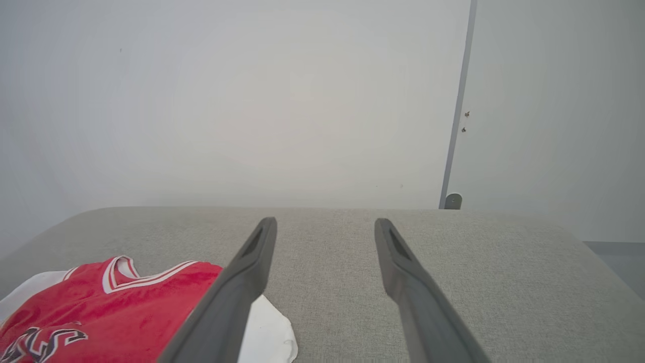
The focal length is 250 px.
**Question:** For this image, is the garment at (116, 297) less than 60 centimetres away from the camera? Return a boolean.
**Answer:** true

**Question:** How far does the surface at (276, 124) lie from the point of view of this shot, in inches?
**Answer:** about 24.4 inches

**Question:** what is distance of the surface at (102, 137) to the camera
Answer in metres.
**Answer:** about 0.690 metres

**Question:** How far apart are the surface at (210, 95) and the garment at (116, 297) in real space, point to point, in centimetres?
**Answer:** about 46.7 centimetres

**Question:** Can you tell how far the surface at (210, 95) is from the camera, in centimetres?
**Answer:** about 60.3 centimetres

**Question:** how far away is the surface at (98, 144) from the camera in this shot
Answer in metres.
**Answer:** about 0.701 metres

